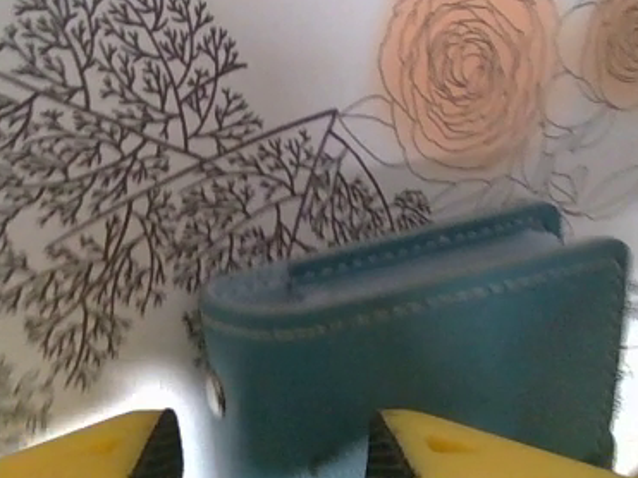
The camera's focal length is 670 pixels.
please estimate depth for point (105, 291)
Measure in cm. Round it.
Around 10 cm.
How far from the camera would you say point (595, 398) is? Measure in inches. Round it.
Around 5 in.
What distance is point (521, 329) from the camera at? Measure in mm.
Around 108 mm.
